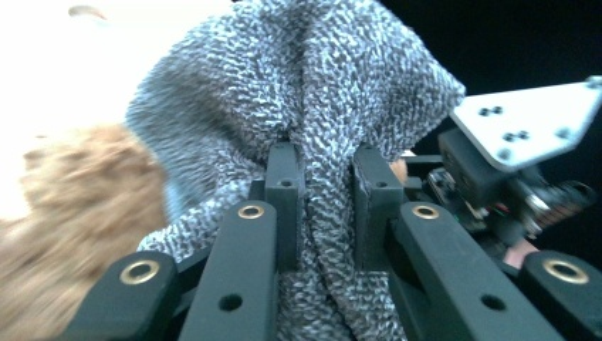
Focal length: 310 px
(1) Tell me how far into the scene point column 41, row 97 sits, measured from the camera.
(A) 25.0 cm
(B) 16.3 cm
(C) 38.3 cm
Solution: A
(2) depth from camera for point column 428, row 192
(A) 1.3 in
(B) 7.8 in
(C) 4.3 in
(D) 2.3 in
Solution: B
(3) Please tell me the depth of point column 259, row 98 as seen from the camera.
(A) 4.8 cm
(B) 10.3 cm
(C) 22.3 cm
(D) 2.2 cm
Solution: B
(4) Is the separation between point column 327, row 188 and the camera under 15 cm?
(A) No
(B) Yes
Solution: B
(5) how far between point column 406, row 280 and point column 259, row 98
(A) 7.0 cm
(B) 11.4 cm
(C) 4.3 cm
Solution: A
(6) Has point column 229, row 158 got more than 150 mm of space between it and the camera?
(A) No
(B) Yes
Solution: A
